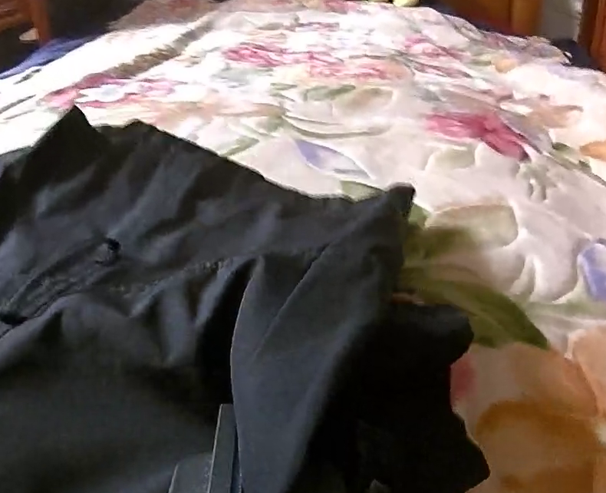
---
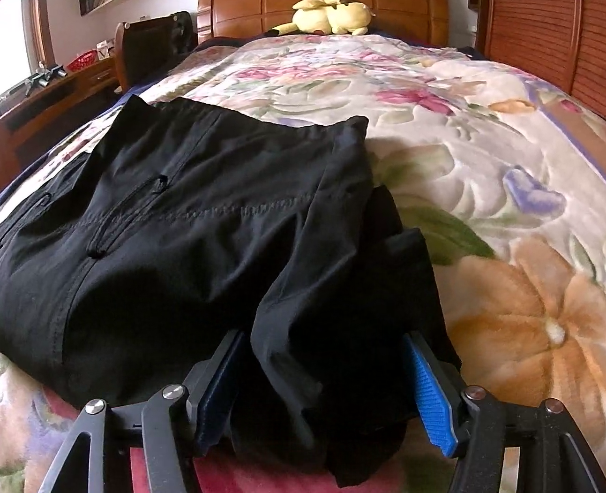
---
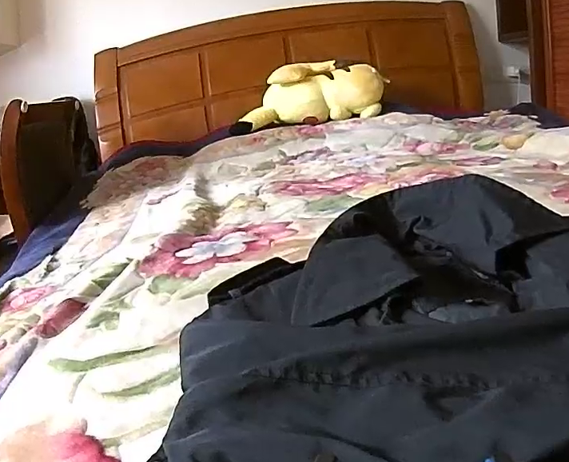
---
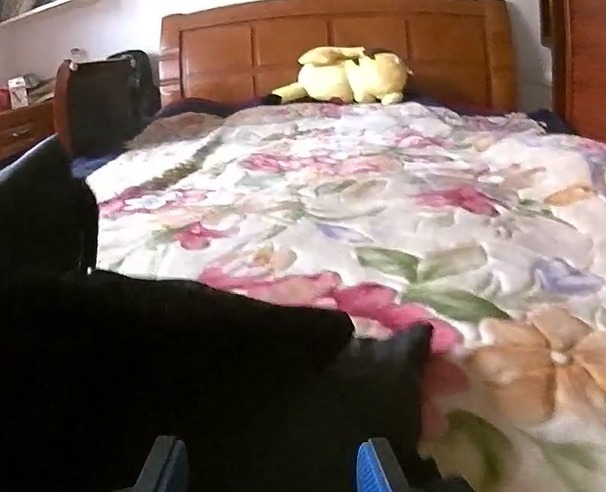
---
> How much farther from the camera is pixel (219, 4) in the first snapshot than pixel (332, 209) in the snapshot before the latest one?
625 millimetres
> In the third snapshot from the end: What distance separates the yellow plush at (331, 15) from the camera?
1048 millimetres
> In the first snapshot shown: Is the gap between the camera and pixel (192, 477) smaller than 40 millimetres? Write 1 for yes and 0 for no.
0
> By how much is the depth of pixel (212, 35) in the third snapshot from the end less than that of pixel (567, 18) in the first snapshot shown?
228 millimetres
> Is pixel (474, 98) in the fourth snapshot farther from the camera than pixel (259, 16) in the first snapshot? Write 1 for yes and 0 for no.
1
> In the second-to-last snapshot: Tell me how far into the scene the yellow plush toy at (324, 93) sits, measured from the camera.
1513 millimetres
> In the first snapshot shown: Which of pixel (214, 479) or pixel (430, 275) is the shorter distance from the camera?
Pixel (214, 479)
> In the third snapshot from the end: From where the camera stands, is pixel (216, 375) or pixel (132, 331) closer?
Pixel (216, 375)
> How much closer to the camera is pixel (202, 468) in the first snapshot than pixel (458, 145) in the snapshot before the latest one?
1066 millimetres
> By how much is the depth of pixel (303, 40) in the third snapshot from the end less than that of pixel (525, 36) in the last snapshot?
764 millimetres
